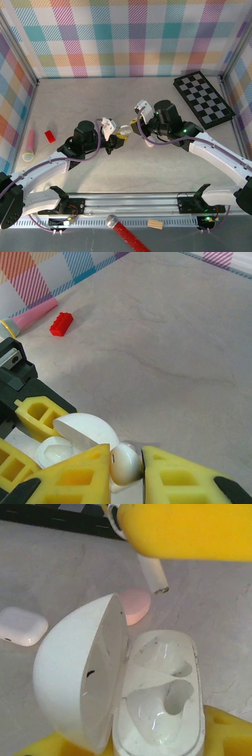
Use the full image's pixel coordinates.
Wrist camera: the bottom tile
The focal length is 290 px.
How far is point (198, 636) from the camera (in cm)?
38.9
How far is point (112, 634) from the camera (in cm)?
7.4
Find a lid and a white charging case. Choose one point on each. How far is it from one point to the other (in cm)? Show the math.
Lid: at (79, 673), depth ≈ 5.2 cm
White charging case: at (159, 740), depth ≈ 5.8 cm
Offset in the image plane ≈ 2.1 cm
Depth offset = 5.8 - 5.2 = 0.6 cm
Distance = √(offset in the image plane² + depth offset²) = √(2.1² + 0.6²) = 2.2 cm
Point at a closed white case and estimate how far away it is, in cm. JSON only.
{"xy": [19, 626], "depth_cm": 32.7}
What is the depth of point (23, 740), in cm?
26.0
